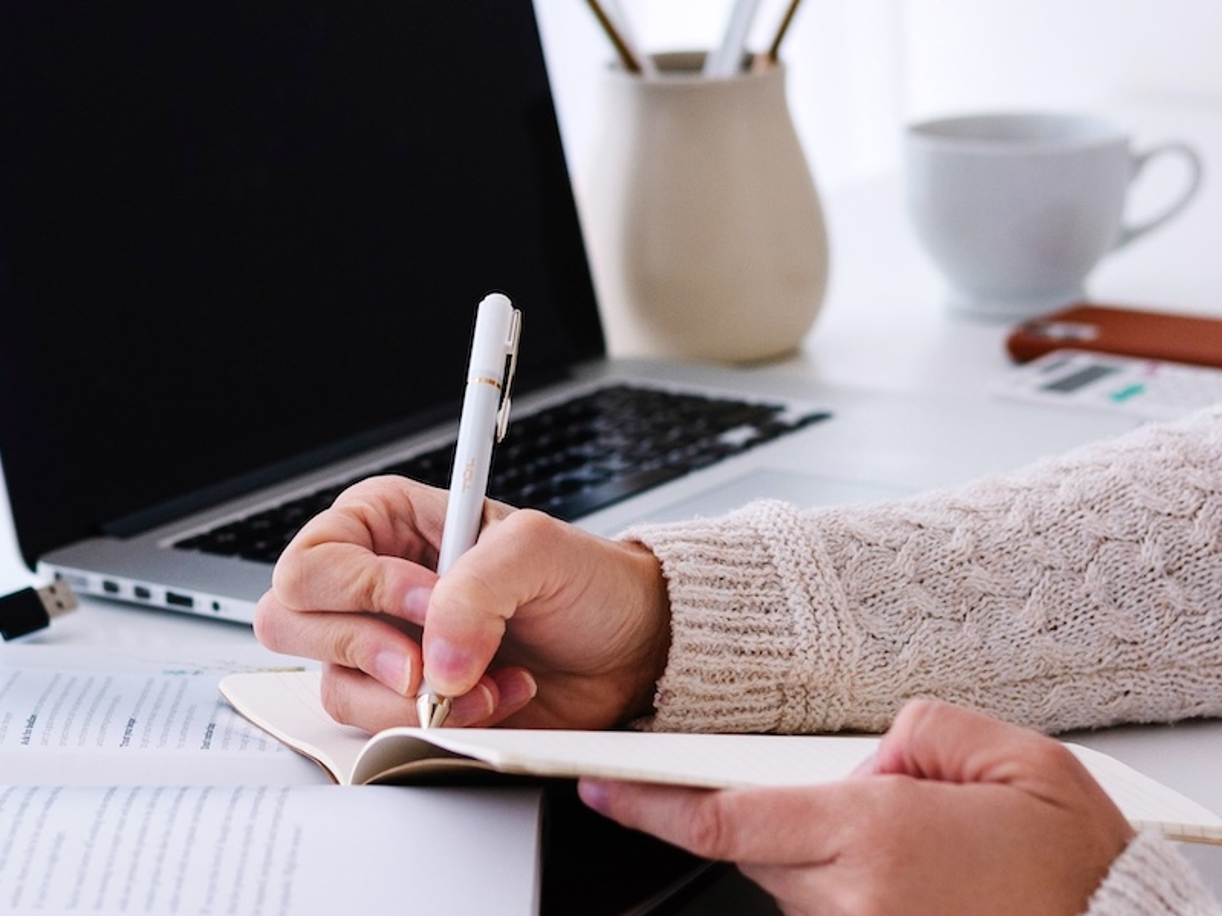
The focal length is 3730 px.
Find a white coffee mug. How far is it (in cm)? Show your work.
Position in the image: (1028, 202)
Edge pixels: (910, 216), (1202, 178)
Size in pixels = √((1202 - 910)² + (216 - 178)²) = 294 px
True size ≈ 11.5 cm
Distance = focal length × true size / size in pixels = 3730 × 11.5 / 294 = 145.9 cm
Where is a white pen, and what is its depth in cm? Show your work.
Position in the image: (476, 447)
Edge pixels: (424, 725), (500, 295)
Size in pixels = √((500 - 424)² + (725 - 295)²) = 437 px
True size ≈ 11.8 cm
Distance = focal length × true size / size in pixels = 3730 × 11.8 / 437 = 100.7 cm
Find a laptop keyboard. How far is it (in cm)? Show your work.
Position in the image: (559, 458)
Edge pixels: (179, 542), (825, 415)
Size in pixels = √((825 - 179)² + (542 - 415)²) = 658 px
True size ≈ 22.4 cm
Distance = focal length × true size / size in pixels = 3730 × 22.4 / 658 = 127.0 cm
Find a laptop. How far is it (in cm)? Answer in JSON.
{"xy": [303, 210], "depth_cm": 129.0}
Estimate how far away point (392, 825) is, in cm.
92.3
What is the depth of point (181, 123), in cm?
125.2
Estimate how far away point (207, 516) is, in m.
1.219
